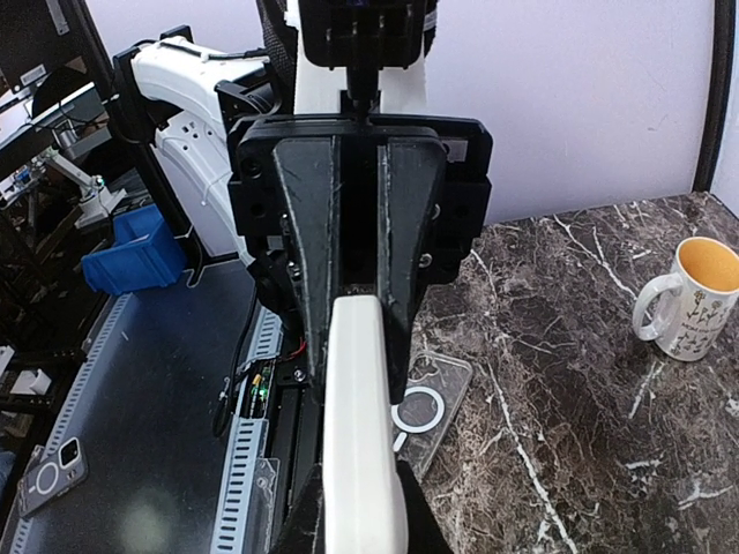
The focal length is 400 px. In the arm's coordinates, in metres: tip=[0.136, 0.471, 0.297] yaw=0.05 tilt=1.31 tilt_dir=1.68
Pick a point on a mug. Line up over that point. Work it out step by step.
Mug: at (699, 293)
Spot straight below the gripper: (360, 479)
Gap right in the picture ≈ 0.301 m
Gap up in the picture ≈ 0.171 m
Picture right, in the arm's axes = (cos(yaw), sin(yaw)) = (cos(0.05), sin(0.05)) = (0.999, 0.050)
Picture up, in the arm's axes = (-sin(yaw), cos(yaw)) = (-0.050, 0.999)
Move = gap right × picture right + gap up × picture up = 0.301 × (0.999, 0.050) + 0.171 × (-0.050, 0.999) = (0.292, 0.186) m
Target = tip + move = (0.136, 0.471) + (0.292, 0.186) = (0.428, 0.657) m
Length of the move = √(0.292² + 0.186²) = 0.346 m
Lined up before moving (within 0.02 m)? 0.346 ≥ 0.02, so no
